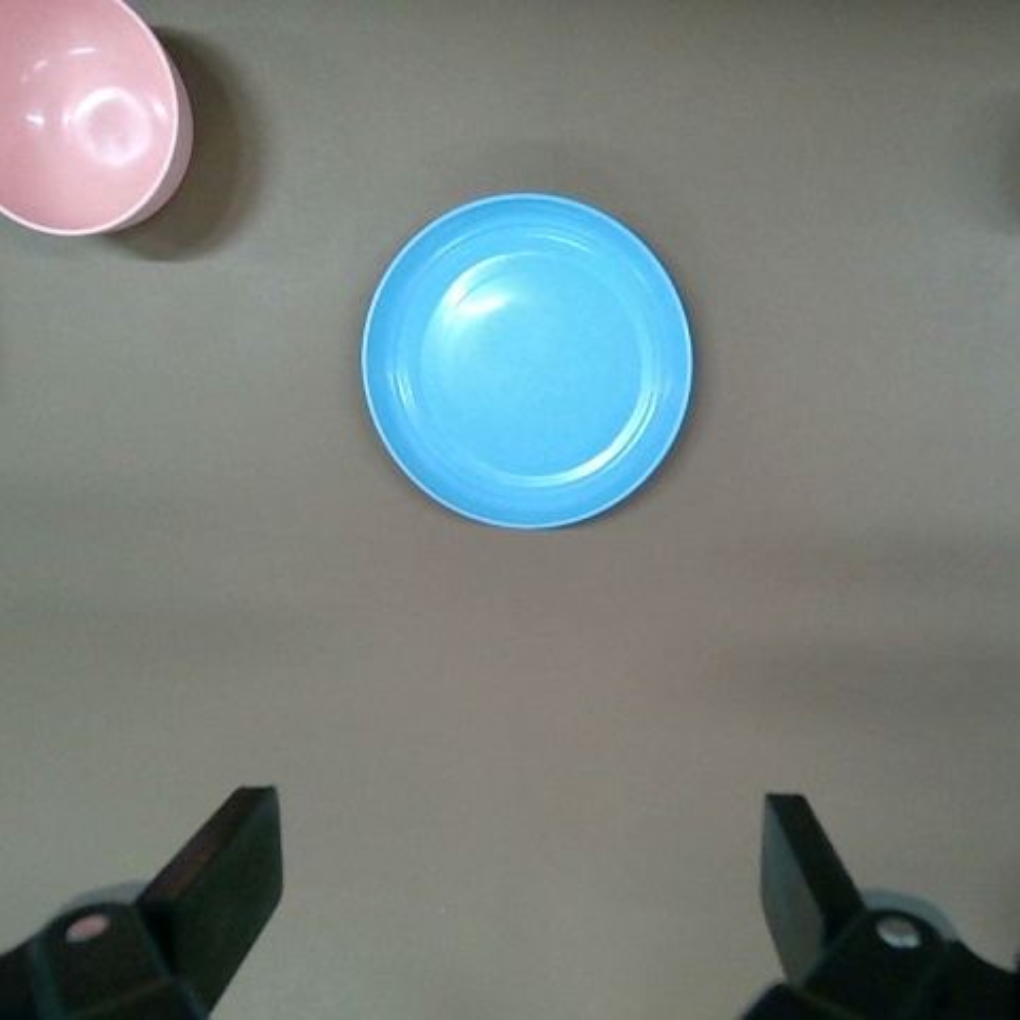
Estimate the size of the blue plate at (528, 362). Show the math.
True size ~ 20.1 cm
Edge pixels: (527, 194), (527, 528)
Size in the image = 528 - 194 = 334 px
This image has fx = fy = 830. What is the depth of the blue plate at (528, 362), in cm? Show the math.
Depth = focal length * true size / size in the image = 830 * 20.1 / 334 = 49.9 cm
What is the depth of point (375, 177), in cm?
50.2
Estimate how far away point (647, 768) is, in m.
0.566
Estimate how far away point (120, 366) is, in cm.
53.1
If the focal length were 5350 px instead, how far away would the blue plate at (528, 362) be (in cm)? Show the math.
Depth = focal length * true size / size in the image = 5350 * 20.1 / 334 = 322.0 cm
